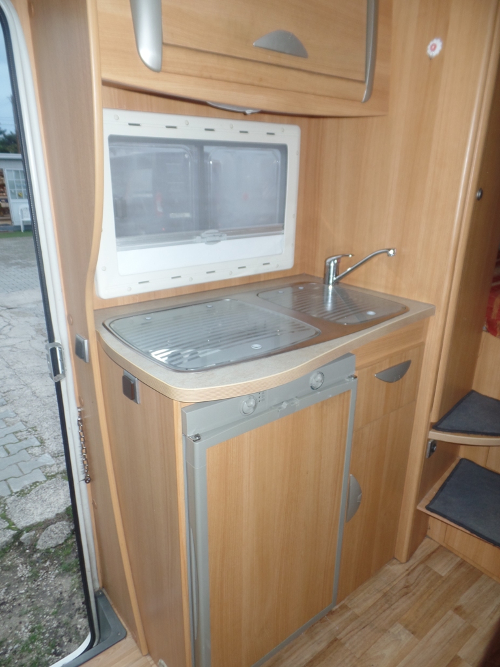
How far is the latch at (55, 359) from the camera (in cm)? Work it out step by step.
Opposite edges: (53, 342), (58, 381)
Real size ~ 10.4 cm
Apparent size = sqrt((58 - 53)**2 + (381 - 342)**2) = 39 px
Focal length ~ 440 px
Distance from the camera = focal length * real size / apparent size = 440 * 10.4 / 39 = 117.3 cm
